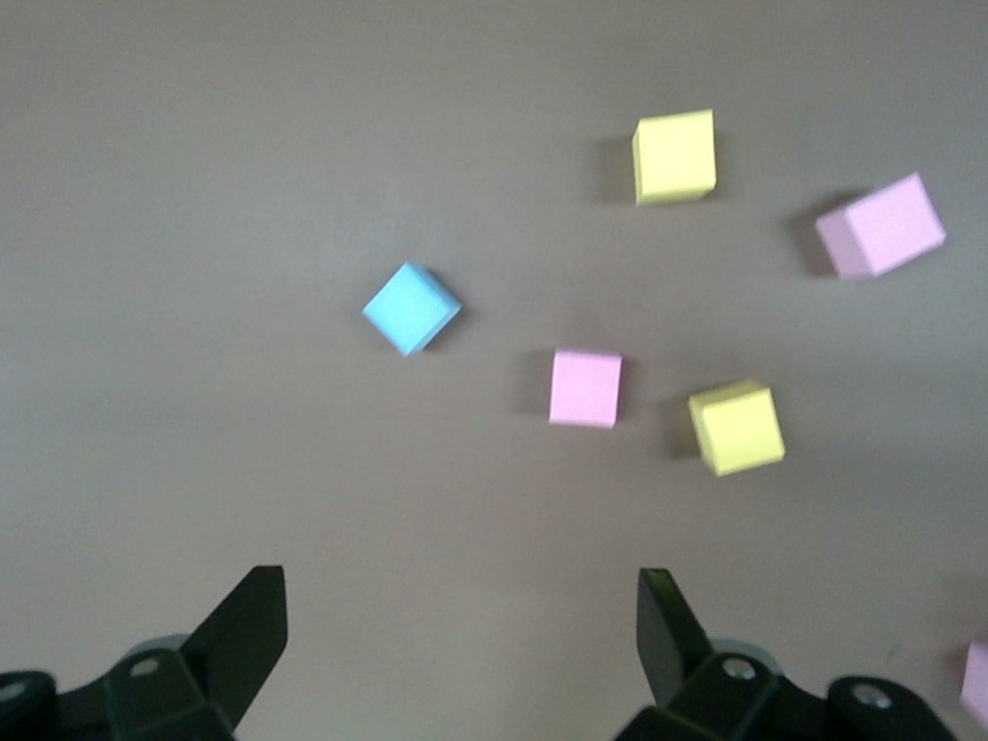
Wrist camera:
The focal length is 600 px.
Q1. If I put my fingers on the left side of the yellow block at (673, 145), from the camera's view, are they between the yellow block at (673, 145) and the light blue cube at (412, 307)?
A1. Yes

Q2. Suppose you stand behind the camera facing the same way. Which shoulder, left or right, is the yellow block at (673, 145) farther from?
A2. Left

Q3. Would pulling the pink matte foam cube at (883, 230) toward the light blue cube at (412, 307) mean dragging it to the left in the image?
A3. Yes

Q4. Which would be the incorrect pick if the instruction was 'take the one on the left in this view', the pink block at (584, 377) or the pink matte foam cube at (883, 230)?
A4. The pink matte foam cube

